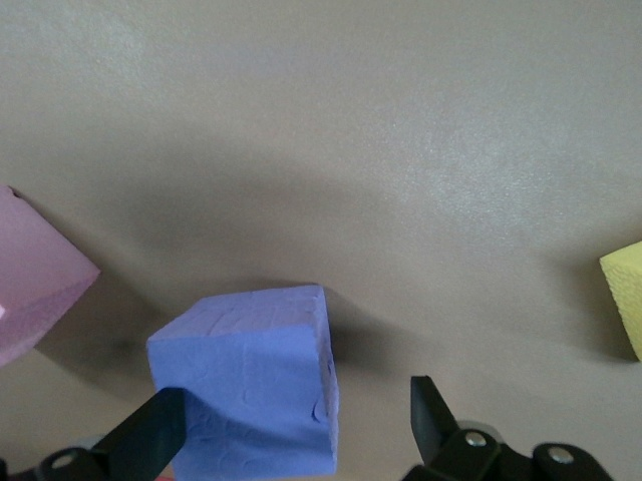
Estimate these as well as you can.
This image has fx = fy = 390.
For the pink block at (45, 273) versus the purple block at (248, 355) in the camera frame, the vertical direction is up.
To reach the purple block at (248, 355), the pink block at (45, 273) would have to move horizontally in the image, toward the right.
